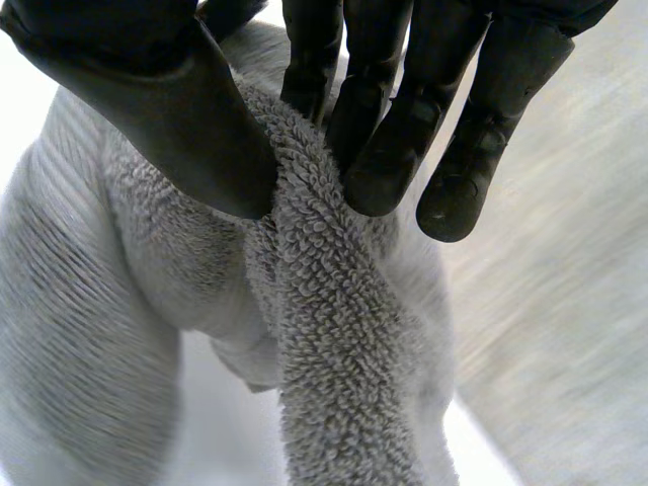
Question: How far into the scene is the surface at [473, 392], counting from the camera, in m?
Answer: roughly 0.619 m

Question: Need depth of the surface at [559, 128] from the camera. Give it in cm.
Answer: roughly 63.3 cm

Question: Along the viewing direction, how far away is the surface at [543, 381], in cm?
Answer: roughly 55.9 cm

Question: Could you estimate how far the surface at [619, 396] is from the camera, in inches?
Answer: roughly 19.7 in

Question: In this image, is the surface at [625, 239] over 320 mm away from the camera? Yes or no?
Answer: yes

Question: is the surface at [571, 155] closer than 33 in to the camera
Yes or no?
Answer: yes

